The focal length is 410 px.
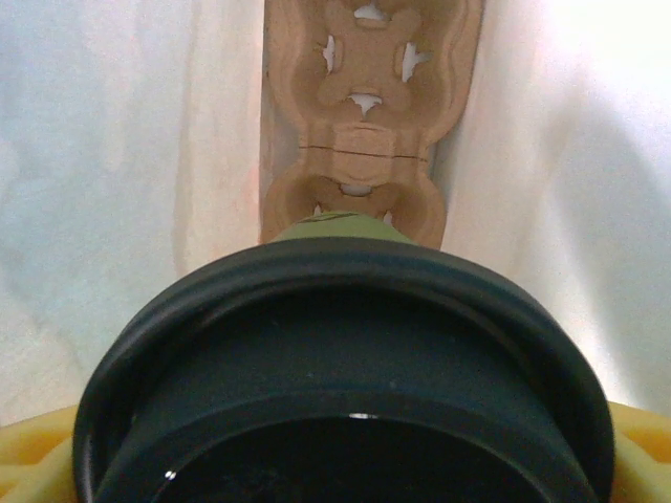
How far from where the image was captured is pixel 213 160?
0.26m

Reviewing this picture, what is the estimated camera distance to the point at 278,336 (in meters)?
0.06

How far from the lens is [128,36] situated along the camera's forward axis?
24.1 centimetres

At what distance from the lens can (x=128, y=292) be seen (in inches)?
11.71

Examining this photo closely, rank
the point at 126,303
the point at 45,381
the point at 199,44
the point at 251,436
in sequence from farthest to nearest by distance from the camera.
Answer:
the point at 45,381 → the point at 126,303 → the point at 199,44 → the point at 251,436

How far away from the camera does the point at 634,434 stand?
0.225 ft

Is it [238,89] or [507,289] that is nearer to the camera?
[507,289]

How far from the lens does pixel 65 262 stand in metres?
0.29

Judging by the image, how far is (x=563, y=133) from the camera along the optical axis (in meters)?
0.26

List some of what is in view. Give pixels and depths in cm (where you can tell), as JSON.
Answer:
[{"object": "brown cardboard carrier", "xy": [367, 95]}, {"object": "takeout coffee", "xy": [346, 346], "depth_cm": 5.9}]

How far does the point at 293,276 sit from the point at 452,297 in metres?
0.03

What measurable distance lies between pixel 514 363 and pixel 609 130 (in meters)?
0.26

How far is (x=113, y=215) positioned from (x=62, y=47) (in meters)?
0.11

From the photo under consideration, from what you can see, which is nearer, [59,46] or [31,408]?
[59,46]

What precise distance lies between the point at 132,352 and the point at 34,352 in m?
0.35

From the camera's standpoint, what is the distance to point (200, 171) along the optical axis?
0.864 feet

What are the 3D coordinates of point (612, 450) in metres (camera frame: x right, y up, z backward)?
(0.044, -0.031, -0.065)

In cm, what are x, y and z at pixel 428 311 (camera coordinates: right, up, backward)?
(1.5, -0.9, -6.8)
